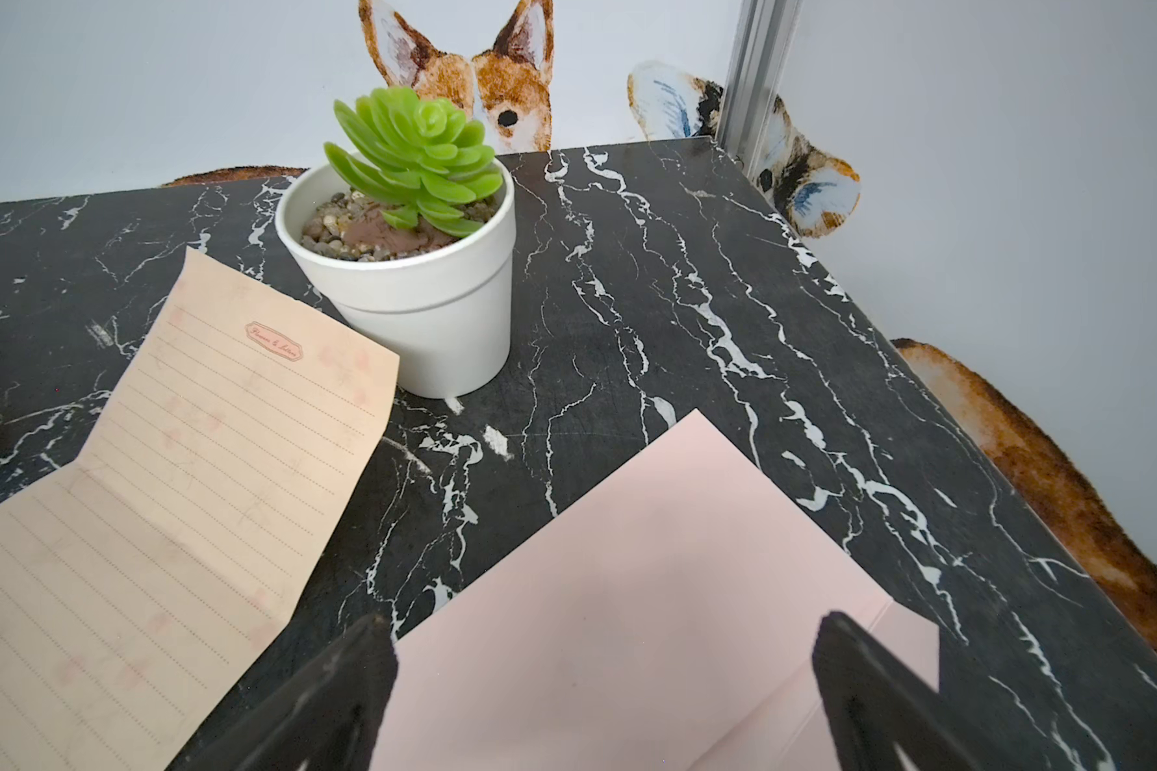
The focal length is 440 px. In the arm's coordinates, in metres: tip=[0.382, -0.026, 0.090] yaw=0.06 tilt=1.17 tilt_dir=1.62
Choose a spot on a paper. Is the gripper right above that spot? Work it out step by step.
Paper: at (162, 545)
Where the gripper would land: (600, 691)
Error right in the picture ≈ -0.178 m
Error up in the picture ≈ 0.043 m
Picture right, in the arm's axes = (cos(yaw), sin(yaw)) = (cos(0.06), sin(0.06)) = (0.998, 0.060)
Picture up, in the arm's axes = (-sin(yaw), cos(yaw)) = (-0.060, 0.998)
Move = error right × picture right + error up × picture up = -0.178 × (0.998, 0.060) + 0.043 × (-0.060, 0.998) = (-0.180, 0.032) m
Goal = tip + move = (0.382, -0.026) + (-0.180, 0.032) = (0.202, 0.006) m
Length of the move = √((-0.180)² + 0.032²) = 0.183 m
Lined up (within 0.02 m)? 0.183 ≥ 0.02, so no
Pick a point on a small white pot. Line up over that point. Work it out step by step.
Small white pot: at (431, 304)
Where the gripper would land: (600, 691)
Error right in the picture ≈ -0.070 m
Error up in the picture ≈ 0.107 m
Picture right, in the arm's axes = (cos(yaw), sin(yaw)) = (cos(0.06), sin(0.06)) = (0.998, 0.060)
Picture up, in the arm's axes = (-sin(yaw), cos(yaw)) = (-0.060, 0.998)
Move = error right × picture right + error up × picture up = -0.070 × (0.998, 0.060) + 0.107 × (-0.060, 0.998) = (-0.076, 0.103) m
Goal = tip + move = (0.382, -0.026) + (-0.076, 0.103) = (0.306, 0.077) m
Length of the move = √((-0.076)² + 0.103²) = 0.128 m
Lined up before the move (within 0.02 m)? 0.128 ≥ 0.02, so no
